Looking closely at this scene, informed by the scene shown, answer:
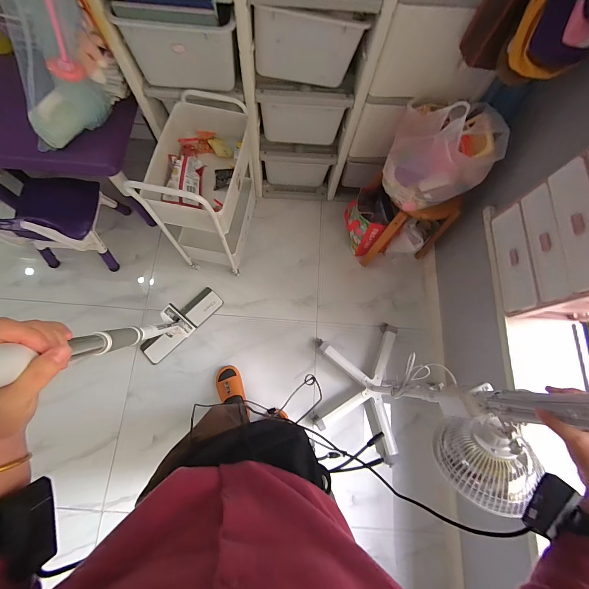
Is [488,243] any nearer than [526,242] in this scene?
No

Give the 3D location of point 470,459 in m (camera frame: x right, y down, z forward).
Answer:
(0.349, 0.327, 0.601)

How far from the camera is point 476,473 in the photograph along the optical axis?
58.6cm

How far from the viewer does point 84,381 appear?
55.35 inches

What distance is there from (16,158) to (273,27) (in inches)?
49.74

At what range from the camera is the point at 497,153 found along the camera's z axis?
0.912 m

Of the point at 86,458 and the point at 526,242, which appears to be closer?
the point at 526,242

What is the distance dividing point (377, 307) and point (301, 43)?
104.2 cm

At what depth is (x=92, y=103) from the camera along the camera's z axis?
907 mm

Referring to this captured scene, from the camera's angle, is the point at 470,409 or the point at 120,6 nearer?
the point at 470,409

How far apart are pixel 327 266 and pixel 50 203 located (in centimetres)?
121.3

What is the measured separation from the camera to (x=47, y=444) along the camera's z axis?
1.272 m

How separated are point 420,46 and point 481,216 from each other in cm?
57.3

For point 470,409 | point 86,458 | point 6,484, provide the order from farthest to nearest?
point 86,458 > point 470,409 > point 6,484

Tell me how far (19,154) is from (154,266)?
736 millimetres

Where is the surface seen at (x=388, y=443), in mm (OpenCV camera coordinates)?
(371, 588, 1186)

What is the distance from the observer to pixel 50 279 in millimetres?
1346

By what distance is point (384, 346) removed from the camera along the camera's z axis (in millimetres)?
1279

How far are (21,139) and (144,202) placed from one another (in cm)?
93.2

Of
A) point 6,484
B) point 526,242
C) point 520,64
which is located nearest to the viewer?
point 6,484

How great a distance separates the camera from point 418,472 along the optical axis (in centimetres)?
124.4

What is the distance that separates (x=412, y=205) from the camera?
1.055m

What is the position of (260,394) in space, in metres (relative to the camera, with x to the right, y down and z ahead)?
(-0.151, 0.442, 1.303)
